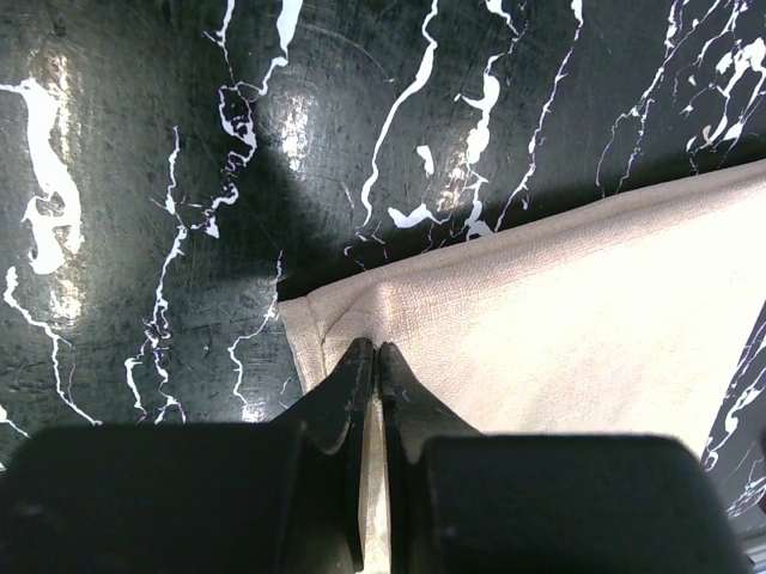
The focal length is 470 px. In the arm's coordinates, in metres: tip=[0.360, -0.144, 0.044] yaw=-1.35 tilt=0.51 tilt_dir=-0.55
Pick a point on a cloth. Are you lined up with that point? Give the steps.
Cloth: at (600, 317)
Where the gripper would land: (355, 315)
Offset right in the picture ≈ 0.114 m
Offset up in the picture ≈ -0.022 m
Picture right, in the arm's axes = (cos(yaw), sin(yaw)) = (cos(-1.35), sin(-1.35)) = (0.219, -0.976)
Picture up, in the arm's axes = (-sin(yaw), cos(yaw)) = (0.976, 0.219)
Move = offset right · picture right + offset up · picture up = 0.114 · (0.219, -0.976) + (-0.022) · (0.976, 0.219) = (0.003, -0.116) m
Goal = tip + move = (0.360, -0.144) + (0.003, -0.116) = (0.363, -0.260) m
Distance to move = √(0.003² + (-0.116)²) = 0.116 m
Lined up (within 0.02 m)? 0.116 ≥ 0.02, so no
